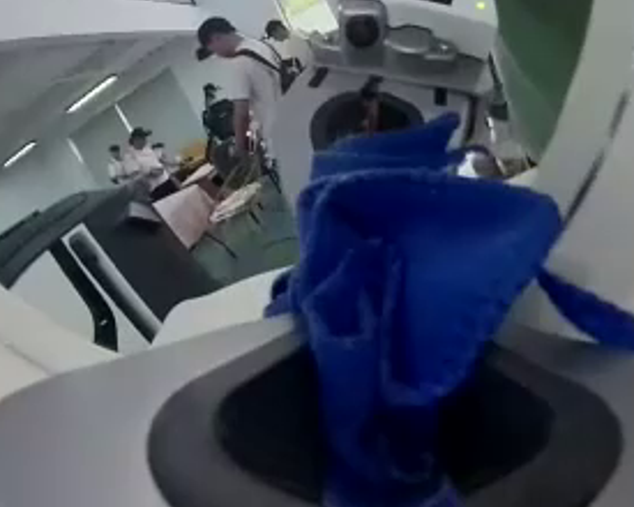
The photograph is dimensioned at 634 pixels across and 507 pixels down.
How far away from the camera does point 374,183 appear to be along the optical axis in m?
0.086

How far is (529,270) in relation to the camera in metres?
0.076

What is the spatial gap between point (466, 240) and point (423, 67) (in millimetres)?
104

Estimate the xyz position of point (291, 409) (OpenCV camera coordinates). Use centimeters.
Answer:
(-0.7, 3.8, 8.9)

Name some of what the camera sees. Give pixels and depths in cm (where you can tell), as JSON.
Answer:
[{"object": "mirror glass", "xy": [74, 8]}, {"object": "cloth", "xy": [409, 298], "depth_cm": 8.5}]

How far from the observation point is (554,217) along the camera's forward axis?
0.074 m

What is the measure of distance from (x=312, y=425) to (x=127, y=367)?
4.8 centimetres

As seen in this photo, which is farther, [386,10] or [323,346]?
[386,10]

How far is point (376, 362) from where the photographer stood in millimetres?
83

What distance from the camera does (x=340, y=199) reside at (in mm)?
90

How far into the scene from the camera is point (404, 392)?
82 millimetres

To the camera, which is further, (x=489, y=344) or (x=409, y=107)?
(x=409, y=107)

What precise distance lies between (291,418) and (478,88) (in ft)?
0.494

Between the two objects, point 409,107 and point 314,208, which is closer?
point 314,208

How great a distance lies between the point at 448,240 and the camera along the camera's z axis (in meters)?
0.084

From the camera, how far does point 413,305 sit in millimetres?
84

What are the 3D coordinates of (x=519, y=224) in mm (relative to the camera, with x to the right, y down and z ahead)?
(49, -5, 77)
